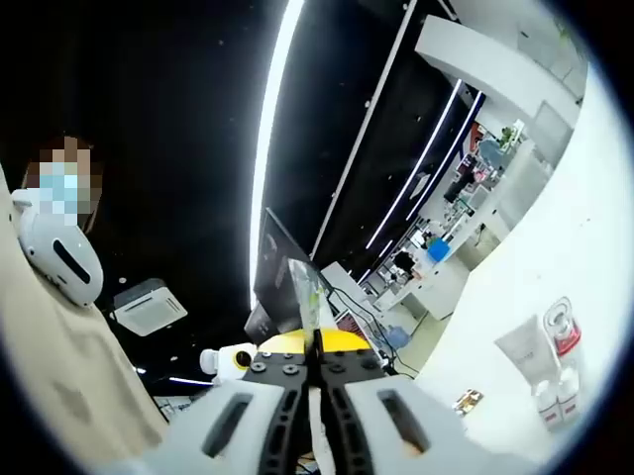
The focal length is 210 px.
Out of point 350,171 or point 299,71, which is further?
point 350,171

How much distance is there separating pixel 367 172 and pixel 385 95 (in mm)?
1341

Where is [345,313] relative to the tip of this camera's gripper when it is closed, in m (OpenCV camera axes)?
(0.096, 0.213, 0.570)

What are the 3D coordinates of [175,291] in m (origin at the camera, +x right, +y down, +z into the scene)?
(-1.929, 0.754, 2.361)

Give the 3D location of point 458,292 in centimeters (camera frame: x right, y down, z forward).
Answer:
(184.7, 71.2, 215.9)

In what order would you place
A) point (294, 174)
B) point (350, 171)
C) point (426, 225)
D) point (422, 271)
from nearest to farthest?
point (294, 174), point (422, 271), point (350, 171), point (426, 225)

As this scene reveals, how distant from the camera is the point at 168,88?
0.964m

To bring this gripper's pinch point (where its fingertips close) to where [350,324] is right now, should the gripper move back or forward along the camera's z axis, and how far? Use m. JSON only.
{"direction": "forward", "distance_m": 0.558}

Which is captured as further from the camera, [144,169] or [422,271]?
[422,271]

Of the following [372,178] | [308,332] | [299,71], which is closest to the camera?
[308,332]

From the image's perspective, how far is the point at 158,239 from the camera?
1768 millimetres

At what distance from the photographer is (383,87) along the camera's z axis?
209.0cm

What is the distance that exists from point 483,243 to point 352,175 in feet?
8.675

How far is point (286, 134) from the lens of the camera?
1965 mm

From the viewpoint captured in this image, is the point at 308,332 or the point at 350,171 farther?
the point at 350,171

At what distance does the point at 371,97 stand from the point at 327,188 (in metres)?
1.455

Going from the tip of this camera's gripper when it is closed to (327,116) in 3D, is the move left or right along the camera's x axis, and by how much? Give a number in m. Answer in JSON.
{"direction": "right", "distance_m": 0.130}

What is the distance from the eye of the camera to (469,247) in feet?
8.752

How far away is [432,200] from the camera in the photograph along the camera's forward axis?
490.2 cm

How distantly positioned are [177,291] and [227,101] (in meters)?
2.454

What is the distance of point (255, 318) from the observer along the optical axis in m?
1.554

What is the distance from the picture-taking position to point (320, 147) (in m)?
2.366

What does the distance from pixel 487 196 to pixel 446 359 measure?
2.919m

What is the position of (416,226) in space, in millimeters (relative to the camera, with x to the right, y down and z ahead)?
(2664, -292, 5009)

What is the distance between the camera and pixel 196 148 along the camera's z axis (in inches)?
58.15

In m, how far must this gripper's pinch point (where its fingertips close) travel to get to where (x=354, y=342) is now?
0.045

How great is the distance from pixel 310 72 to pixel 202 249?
2289 millimetres
